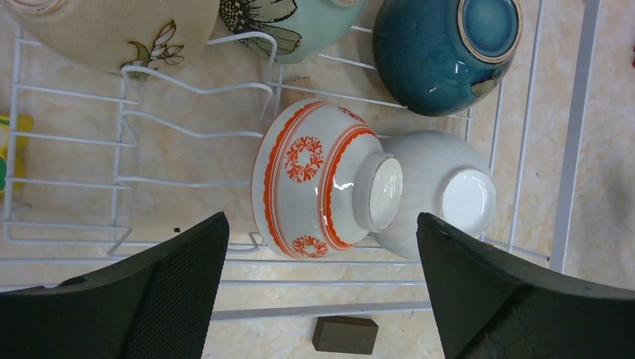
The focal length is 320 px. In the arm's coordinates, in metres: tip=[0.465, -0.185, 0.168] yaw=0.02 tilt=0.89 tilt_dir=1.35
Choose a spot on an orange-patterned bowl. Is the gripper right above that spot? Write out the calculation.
Orange-patterned bowl: at (307, 179)
Where the gripper would land: (305, 213)
Offset right in the picture ≈ 0.001 m
Offset up in the picture ≈ 0.019 m
Picture right, in the arm's axes = (cos(yaw), sin(yaw)) = (cos(0.02), sin(0.02)) = (1.000, 0.020)
Picture up, in the arm's axes = (-sin(yaw), cos(yaw)) = (-0.020, 1.000)
Move = offset right * picture right + offset up * picture up = 0.001 * (1.000, 0.020) + 0.019 * (-0.020, 1.000) = (0.001, 0.019) m
New position = tip + move = (0.465, -0.185) + (0.001, 0.019) = (0.466, -0.166) m
Distance to move = sqrt(0.001^2 + 0.019^2) = 0.019 m
Lined up (within 0.02 m)? 0.019 < 0.02, so yes
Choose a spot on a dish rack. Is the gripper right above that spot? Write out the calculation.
Dish rack: at (573, 112)
Where the gripper would land: (305, 213)
Offset right in the picture ≈ 0.207 m
Offset up in the picture ≈ 0.070 m
Picture right, in the arm's axes = (cos(yaw), sin(yaw)) = (cos(0.02), sin(0.02)) = (1.000, 0.020)
Picture up, in the arm's axes = (-sin(yaw), cos(yaw)) = (-0.020, 1.000)
Move = offset right * picture right + offset up * picture up = 0.207 * (1.000, 0.020) + 0.070 * (-0.020, 1.000) = (0.206, 0.074) m
New position = tip + move = (0.465, -0.185) + (0.206, 0.074) = (0.671, -0.111) m
Distance to move = sqrt(0.206^2 + 0.074^2) = 0.219 m
Lined up (within 0.02 m)? 0.219 >= 0.02, so no
